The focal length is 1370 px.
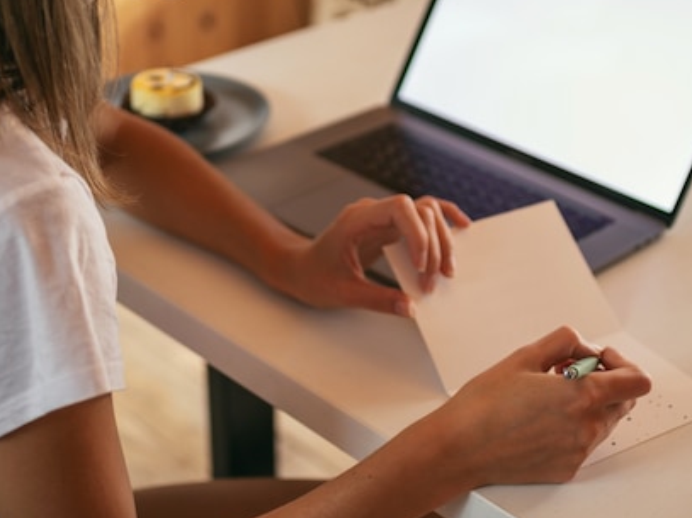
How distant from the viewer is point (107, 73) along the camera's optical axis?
1199mm

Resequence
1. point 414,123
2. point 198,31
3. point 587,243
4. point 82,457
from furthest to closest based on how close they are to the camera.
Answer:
point 198,31 → point 414,123 → point 587,243 → point 82,457

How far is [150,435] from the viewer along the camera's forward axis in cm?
221

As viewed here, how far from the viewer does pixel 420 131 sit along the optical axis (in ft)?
4.74

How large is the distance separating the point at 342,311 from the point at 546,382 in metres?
0.26

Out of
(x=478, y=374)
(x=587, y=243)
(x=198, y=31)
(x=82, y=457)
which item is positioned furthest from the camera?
(x=198, y=31)

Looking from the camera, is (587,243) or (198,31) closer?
(587,243)

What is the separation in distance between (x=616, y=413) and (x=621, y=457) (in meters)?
0.04

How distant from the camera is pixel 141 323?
2.48 m

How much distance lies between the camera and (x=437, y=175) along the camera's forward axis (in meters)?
1.36

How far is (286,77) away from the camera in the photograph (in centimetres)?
159

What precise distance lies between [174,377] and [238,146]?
1009mm

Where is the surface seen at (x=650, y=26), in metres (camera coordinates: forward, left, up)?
(1.33, -0.30, 0.23)

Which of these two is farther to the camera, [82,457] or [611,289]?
[611,289]

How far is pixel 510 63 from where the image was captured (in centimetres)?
143

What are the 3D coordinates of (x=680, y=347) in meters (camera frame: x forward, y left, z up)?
(1.10, -0.27, -0.07)

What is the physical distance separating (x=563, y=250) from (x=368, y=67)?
1.77 ft

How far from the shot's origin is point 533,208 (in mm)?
1184

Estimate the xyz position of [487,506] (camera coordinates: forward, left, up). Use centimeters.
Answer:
(93, -10, -17)

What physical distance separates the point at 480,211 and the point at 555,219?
0.45 feet

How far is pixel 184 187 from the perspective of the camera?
1.26m

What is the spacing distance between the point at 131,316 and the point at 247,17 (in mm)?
1127

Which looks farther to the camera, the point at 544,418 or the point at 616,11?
the point at 616,11
